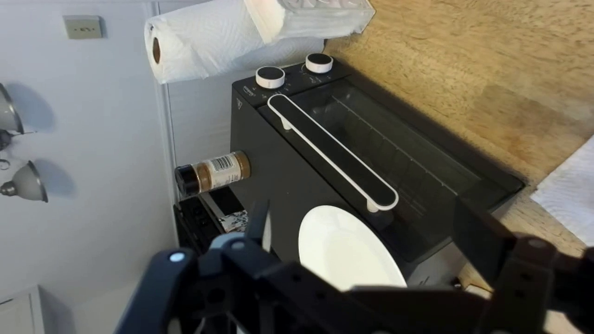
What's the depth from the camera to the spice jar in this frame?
48.3 cm.
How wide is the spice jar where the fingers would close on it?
4.3 cm.
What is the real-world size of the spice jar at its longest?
10.5 cm.
